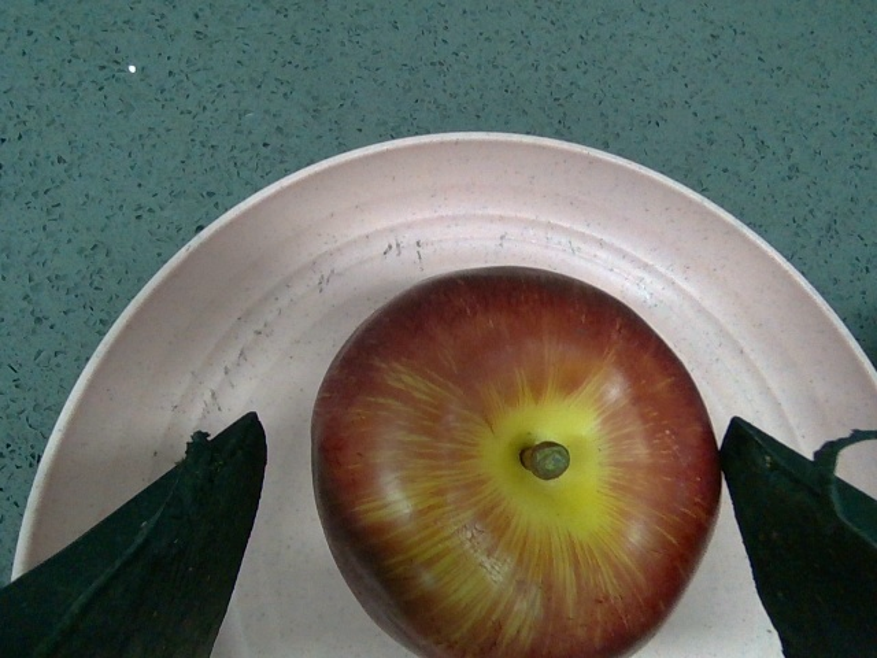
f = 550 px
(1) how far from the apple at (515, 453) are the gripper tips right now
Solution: 1.5 cm.
